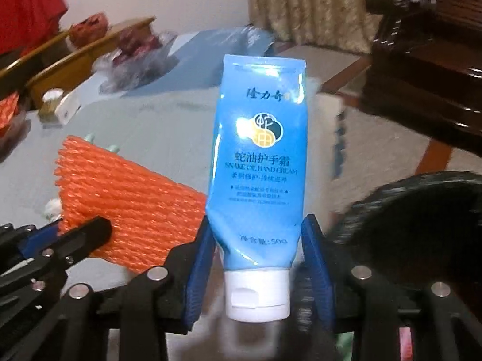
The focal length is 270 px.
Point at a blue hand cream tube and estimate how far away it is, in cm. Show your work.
Position in the image: (260, 169)
Opposite edges: (208, 186), (305, 192)
Span in pixels = sqrt((305 - 208)^2 + (192 - 186)^2) = 97 px
Real span ≈ 4.3 cm
Distance from the camera = focal length * real span / span in pixels = 270 * 4.3 / 97 = 12.0 cm
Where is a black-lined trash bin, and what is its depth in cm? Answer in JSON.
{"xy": [466, 248], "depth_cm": 24.8}
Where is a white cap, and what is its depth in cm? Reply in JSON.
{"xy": [256, 299], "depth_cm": 9.9}
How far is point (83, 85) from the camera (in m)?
0.798
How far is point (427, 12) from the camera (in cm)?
117.1
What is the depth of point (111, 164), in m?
0.153
